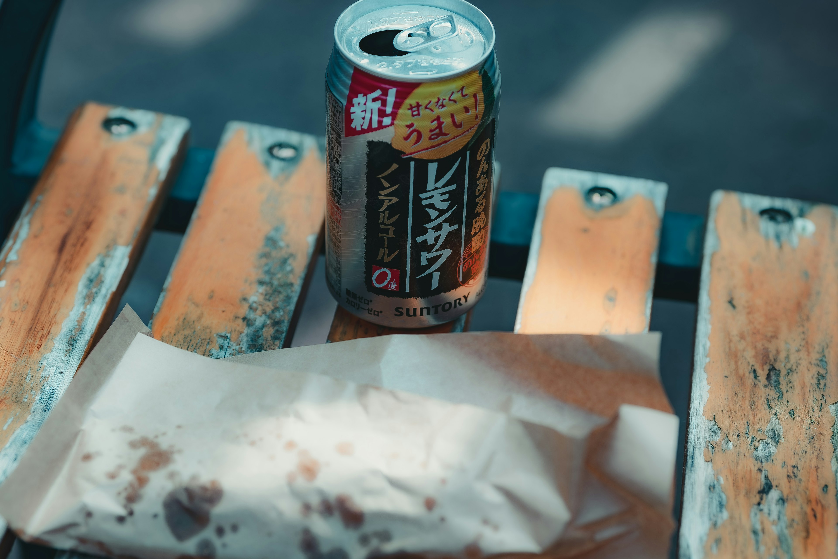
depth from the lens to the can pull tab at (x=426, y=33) The can pull tab at (x=426, y=33) sits 17.9 in from the camera.
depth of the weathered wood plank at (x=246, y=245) The weathered wood plank at (x=246, y=245) sits 21.4 in from the camera.
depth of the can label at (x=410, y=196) The can label at (x=410, y=196) sits 17.9 in from the camera.
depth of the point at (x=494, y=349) The point at (x=494, y=349) sits 17.6 in from the camera.
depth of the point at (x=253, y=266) The point at (x=253, y=266) sits 21.0 in from the camera.
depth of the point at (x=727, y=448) The point at (x=727, y=448) sits 18.3 in from the camera.
